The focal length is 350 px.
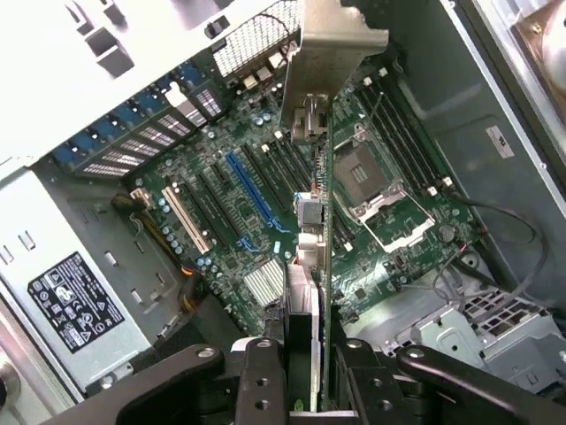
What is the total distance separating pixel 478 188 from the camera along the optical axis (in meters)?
0.37

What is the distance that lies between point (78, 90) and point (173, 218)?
19.6cm

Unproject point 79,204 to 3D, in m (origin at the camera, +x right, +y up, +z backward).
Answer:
(-0.172, 0.011, -0.293)

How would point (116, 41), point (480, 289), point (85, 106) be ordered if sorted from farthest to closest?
point (480, 289), point (116, 41), point (85, 106)

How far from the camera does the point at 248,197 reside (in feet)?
1.33

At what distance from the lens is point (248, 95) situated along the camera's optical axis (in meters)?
0.40

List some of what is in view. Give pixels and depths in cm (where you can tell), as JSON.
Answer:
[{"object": "motherboard", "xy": [398, 257]}, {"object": "gpu", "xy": [311, 266], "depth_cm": 14.4}]

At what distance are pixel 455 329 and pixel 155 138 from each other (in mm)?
350

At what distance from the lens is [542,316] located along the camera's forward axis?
0.35 meters

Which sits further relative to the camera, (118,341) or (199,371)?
(118,341)

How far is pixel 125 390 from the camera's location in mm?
82

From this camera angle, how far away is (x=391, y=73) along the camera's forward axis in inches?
15.68

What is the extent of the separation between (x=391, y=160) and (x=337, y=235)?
0.355 feet

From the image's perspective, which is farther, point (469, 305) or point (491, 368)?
point (469, 305)

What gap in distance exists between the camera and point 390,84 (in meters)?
0.40

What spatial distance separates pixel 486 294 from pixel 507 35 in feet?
0.96

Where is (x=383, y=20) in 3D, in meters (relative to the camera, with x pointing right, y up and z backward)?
(0.104, 0.201, -0.353)

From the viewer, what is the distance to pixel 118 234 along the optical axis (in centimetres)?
32.8
